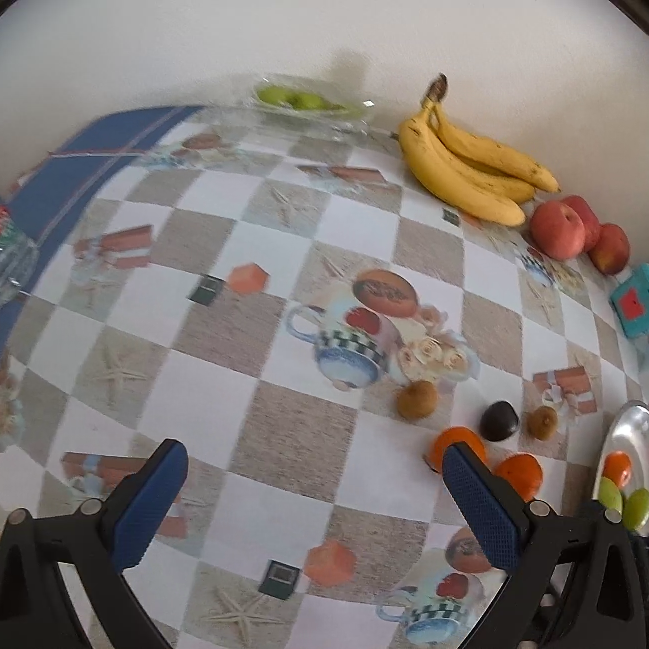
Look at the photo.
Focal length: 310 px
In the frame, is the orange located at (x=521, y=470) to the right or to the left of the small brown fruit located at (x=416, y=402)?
Right.

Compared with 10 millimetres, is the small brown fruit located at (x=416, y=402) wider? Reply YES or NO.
YES.

